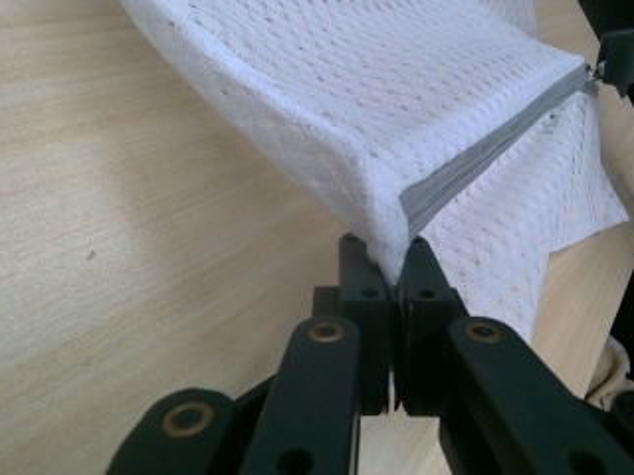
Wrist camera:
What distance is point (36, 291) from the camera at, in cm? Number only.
9.7
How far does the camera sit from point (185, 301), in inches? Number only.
4.5
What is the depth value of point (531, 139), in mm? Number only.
236
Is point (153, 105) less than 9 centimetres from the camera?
no
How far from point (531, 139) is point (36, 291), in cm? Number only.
23.9
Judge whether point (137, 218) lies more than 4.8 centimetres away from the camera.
yes
